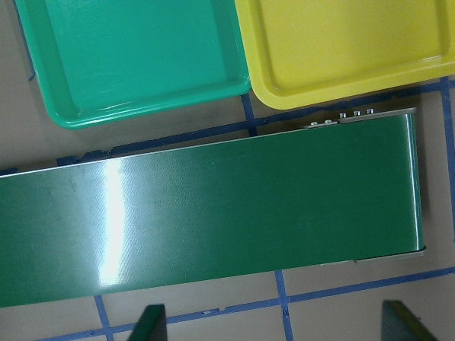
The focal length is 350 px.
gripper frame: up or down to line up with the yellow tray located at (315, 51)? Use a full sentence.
In the gripper's frame, the vertical direction toward the yellow tray located at (315, 51) is up.
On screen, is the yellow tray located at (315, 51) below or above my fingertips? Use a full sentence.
The yellow tray located at (315, 51) appears above the fingertips in the shot.
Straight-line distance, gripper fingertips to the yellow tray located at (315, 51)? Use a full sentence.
The gap from the gripper tips to the yellow tray located at (315, 51) is around 344 mm.
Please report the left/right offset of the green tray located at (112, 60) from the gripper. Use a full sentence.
In the left-right direction, the green tray located at (112, 60) is displaced from the claw by 172 mm to the left.
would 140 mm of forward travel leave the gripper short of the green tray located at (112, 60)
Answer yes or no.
Yes.
